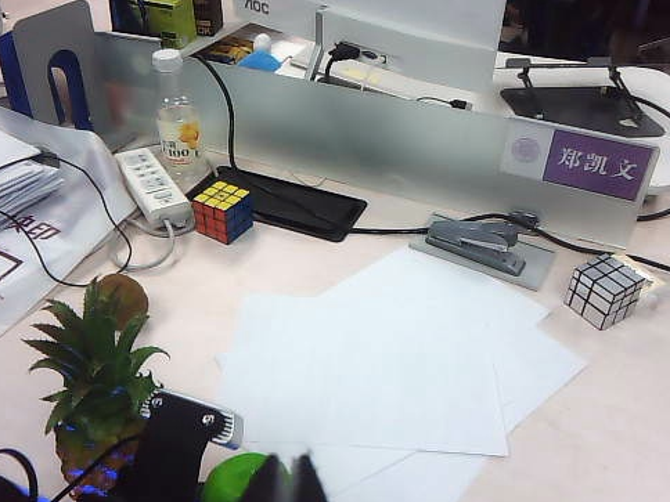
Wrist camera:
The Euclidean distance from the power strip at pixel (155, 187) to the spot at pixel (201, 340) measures 281mm.
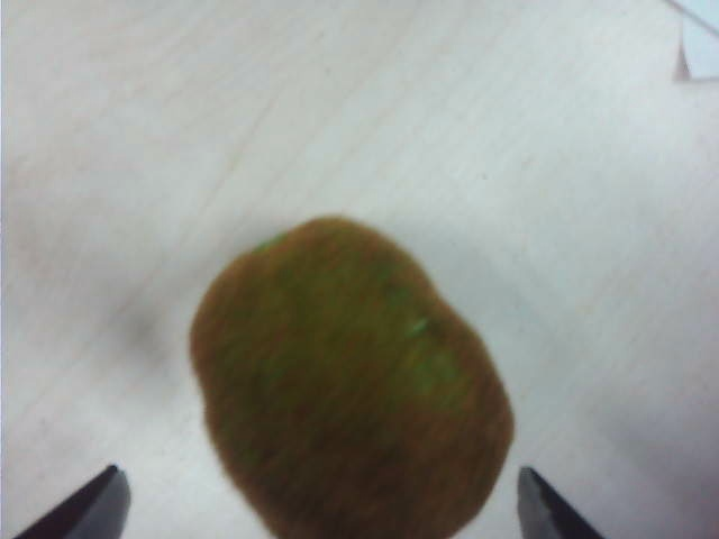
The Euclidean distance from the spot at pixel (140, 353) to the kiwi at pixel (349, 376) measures 59mm.
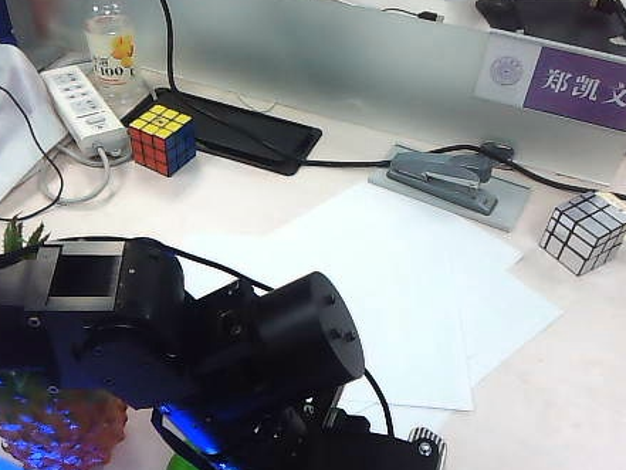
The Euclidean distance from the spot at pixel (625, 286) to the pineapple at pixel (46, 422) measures 593mm.
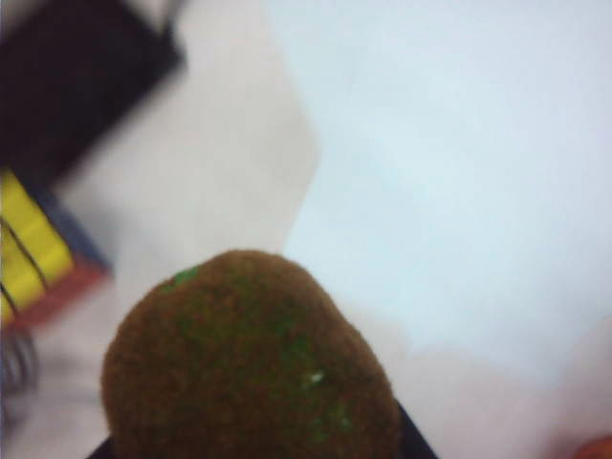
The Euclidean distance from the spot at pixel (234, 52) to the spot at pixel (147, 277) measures 173mm.
